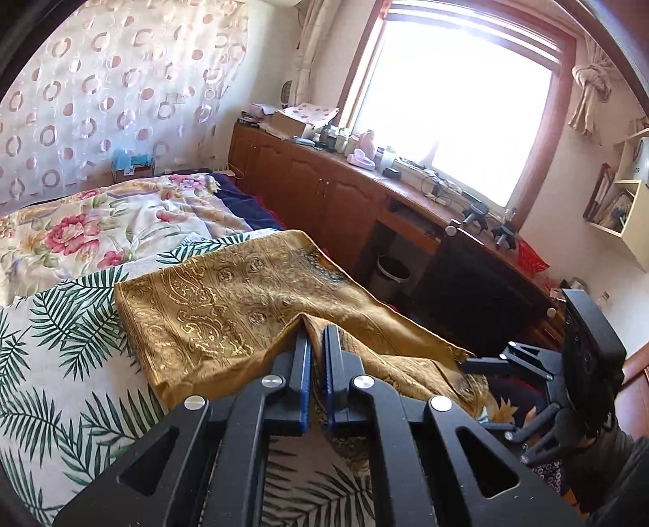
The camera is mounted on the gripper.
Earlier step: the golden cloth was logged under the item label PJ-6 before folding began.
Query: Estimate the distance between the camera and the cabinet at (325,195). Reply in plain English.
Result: Looking through the camera, the cabinet at (325,195) is about 142.2 centimeters away.
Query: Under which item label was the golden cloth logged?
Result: PJ-6
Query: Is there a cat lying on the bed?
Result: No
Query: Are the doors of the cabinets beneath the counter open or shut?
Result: Shut
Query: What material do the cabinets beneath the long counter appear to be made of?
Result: Wood
